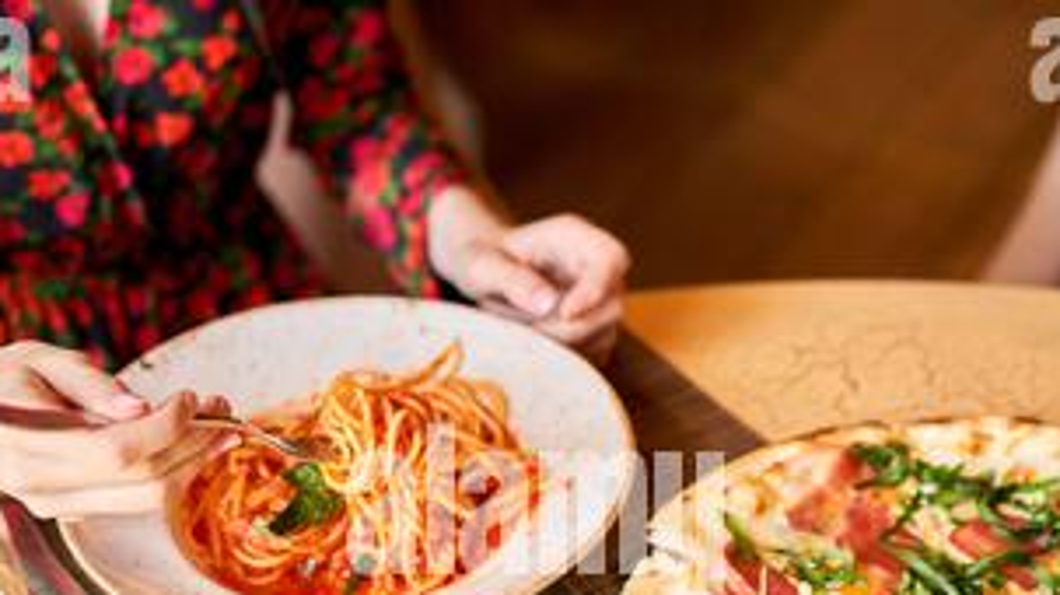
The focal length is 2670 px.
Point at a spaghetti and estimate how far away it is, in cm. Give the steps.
Position in the image: (365, 491)
Endpoints: (190, 551), (516, 442)
Size in the image = sqrt((516 - 190)**2 + (551 - 442)**2) = 344 px
Physical size ~ 16.7 cm
Distance = focal length * physical size / size in the image = 2670 * 16.7 / 344 = 129.6 cm
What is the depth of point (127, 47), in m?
1.485
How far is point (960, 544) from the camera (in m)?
1.271
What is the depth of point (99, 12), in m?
1.495
